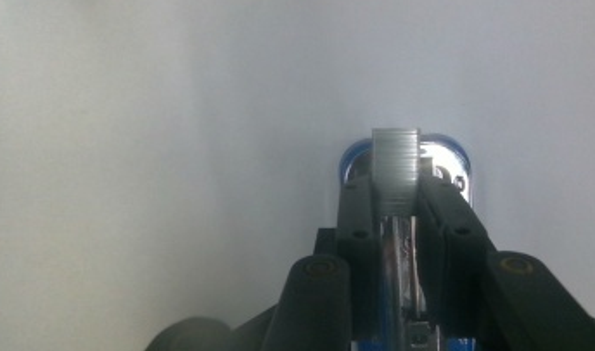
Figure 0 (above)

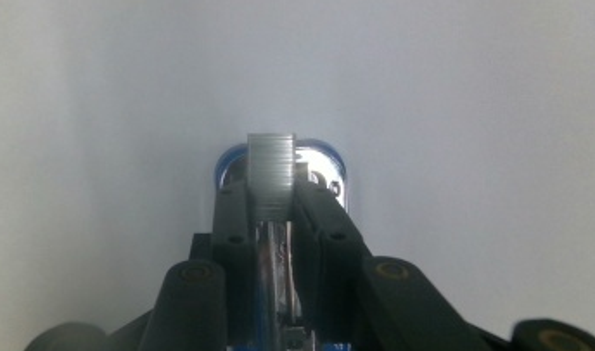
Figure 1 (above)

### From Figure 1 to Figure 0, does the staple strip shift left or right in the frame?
right

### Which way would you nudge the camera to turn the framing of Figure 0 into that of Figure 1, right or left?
right

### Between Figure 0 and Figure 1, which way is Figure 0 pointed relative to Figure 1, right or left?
left

